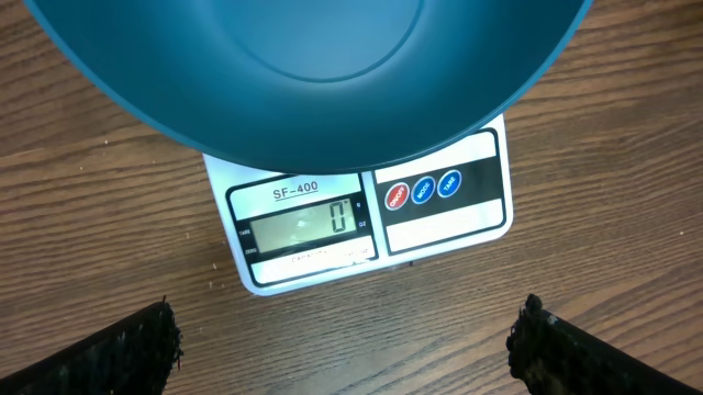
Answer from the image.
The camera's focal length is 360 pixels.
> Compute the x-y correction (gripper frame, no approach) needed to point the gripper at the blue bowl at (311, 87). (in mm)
It's 20 millimetres left and 45 millimetres up in the gripper's frame.
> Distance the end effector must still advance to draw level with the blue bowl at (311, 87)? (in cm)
Roughly 10.7 centimetres ahead of the tips.
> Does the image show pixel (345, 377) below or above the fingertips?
Pixel (345, 377) appears below the fingertips in the image.
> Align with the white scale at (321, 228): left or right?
I'm going with left.
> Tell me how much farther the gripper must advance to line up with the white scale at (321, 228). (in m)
0.090 metres more.
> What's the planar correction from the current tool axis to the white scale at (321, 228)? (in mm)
It's 16 millimetres left and 24 millimetres down.
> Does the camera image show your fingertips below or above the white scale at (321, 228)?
The fingertips appear below the white scale at (321, 228) in the camera image.
